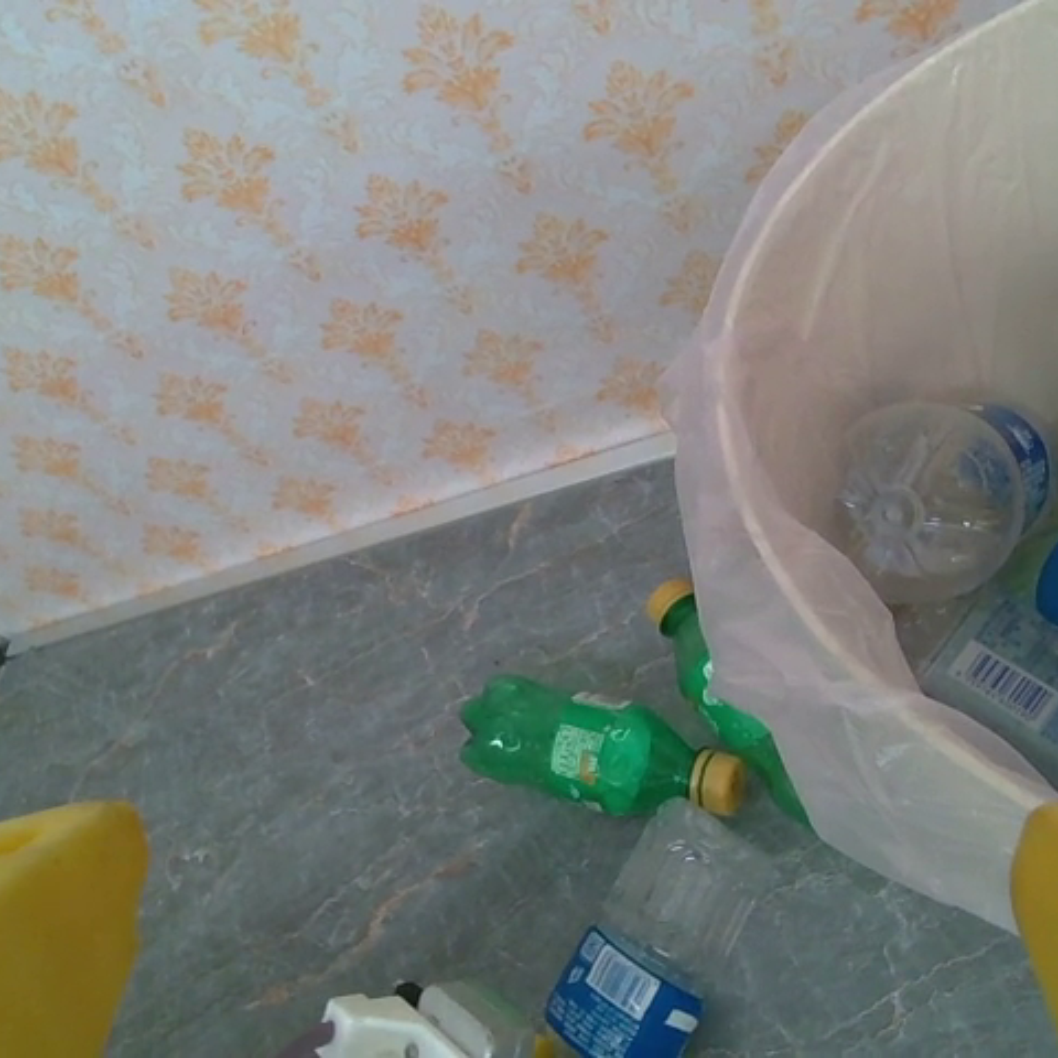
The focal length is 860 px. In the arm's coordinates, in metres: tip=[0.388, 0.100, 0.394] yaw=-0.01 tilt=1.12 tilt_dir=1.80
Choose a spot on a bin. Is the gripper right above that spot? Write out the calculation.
Bin: pixel (968, 201)
Where the gripper would land: (946, 1050)
Offset right in the image: about 0.086 m
Offset up in the image: about 0.232 m
Image right, in the arm's axes = (cos(yaw), sin(yaw)) = (cos(-0.01), sin(-0.01)) = (1.000, -0.010)
Image up, in the arm's axes = (-sin(yaw), cos(yaw)) = (0.010, 1.000)
Move = offset right * image right + offset up * image up = 0.086 * (1.000, -0.010) + 0.232 * (0.010, 1.000) = (0.088, 0.231) m
Target = tip + move = (0.388, 0.100) + (0.088, 0.231) = (0.476, 0.331) m
Length of the move = sqrt(0.088^2 + 0.231^2) = 0.247 m
Lined up (within 0.02 m)? 0.247 >= 0.02, so no
